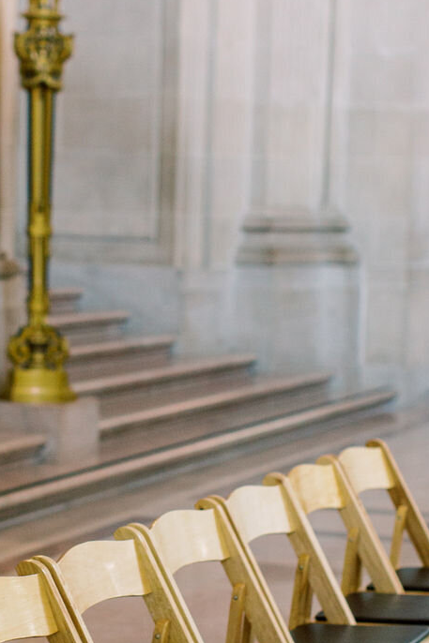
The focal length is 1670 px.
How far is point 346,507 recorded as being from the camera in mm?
4737

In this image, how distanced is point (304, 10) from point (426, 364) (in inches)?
126

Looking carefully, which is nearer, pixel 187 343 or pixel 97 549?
pixel 97 549

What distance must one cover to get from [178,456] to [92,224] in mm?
3790

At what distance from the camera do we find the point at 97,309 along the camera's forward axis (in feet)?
43.0

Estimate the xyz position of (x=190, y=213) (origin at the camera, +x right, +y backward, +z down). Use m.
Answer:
(-0.19, -13.05, -0.84)

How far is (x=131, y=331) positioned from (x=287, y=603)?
6635 mm

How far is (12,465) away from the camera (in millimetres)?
8816

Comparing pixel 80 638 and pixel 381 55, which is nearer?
pixel 80 638

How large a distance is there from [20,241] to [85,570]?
10429 mm

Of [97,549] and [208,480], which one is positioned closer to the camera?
[97,549]

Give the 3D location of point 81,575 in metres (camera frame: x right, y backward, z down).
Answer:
(-0.26, -3.27, 0.50)

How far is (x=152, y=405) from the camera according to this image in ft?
36.1

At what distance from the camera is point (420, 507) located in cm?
900

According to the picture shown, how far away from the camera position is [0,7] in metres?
9.88

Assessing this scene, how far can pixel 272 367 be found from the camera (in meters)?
13.8

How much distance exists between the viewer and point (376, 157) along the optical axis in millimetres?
14699

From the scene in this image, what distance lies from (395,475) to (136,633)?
135 cm

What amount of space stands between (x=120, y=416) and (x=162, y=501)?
1.49m

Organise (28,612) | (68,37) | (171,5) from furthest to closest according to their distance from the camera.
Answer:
(171,5) → (68,37) → (28,612)

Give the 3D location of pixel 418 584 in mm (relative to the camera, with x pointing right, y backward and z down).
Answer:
(610, -4992, 789)

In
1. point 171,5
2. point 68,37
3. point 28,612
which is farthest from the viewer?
point 171,5

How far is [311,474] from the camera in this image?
457cm
